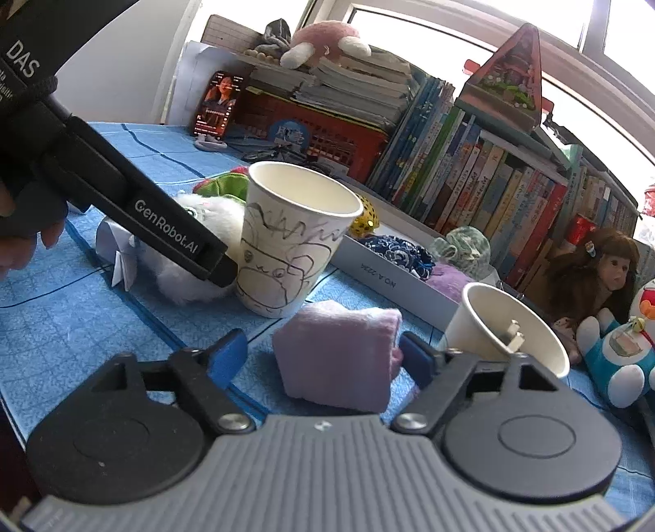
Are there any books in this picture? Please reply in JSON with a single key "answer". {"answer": "yes"}
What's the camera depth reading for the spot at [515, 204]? 503 mm, roughly.
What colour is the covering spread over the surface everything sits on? Blue
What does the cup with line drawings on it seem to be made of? Paper
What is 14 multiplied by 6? 84
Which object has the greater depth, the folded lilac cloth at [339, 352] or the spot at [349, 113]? The spot at [349, 113] is more distant.
